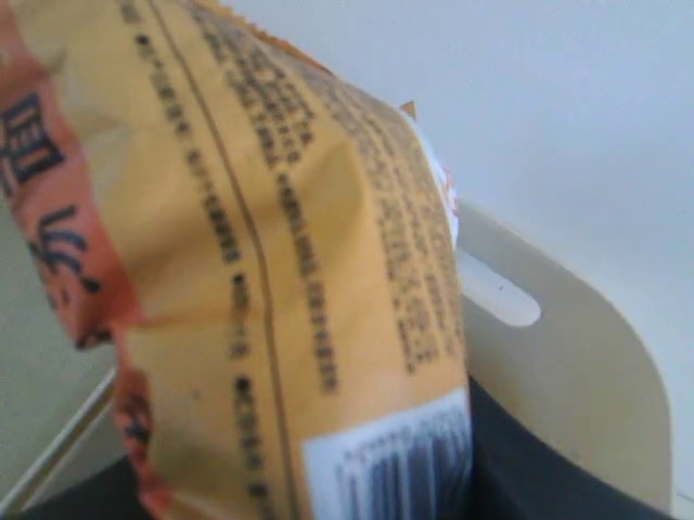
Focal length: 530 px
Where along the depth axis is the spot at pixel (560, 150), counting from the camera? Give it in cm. 21.9 cm
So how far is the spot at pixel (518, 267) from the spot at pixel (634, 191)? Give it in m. 0.061 m
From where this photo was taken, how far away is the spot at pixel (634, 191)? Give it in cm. 21.9 cm
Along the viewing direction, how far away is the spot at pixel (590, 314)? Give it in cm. 24.6 cm
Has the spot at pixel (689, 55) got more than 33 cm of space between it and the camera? no
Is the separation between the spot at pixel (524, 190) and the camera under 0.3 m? yes
